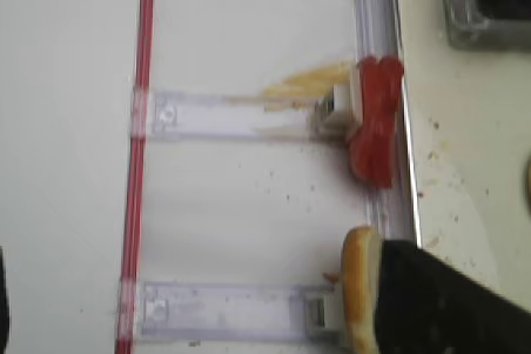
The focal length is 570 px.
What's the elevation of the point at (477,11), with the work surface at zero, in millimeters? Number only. 45
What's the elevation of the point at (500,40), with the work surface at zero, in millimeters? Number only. 19
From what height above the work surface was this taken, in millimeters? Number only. 387
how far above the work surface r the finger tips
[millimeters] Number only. 263
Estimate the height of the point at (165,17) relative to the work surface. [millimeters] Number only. 0
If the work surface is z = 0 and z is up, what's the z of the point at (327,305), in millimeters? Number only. 43
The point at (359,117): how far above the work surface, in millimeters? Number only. 48
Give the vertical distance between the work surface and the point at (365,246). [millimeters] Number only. 74
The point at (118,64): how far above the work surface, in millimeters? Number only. 0
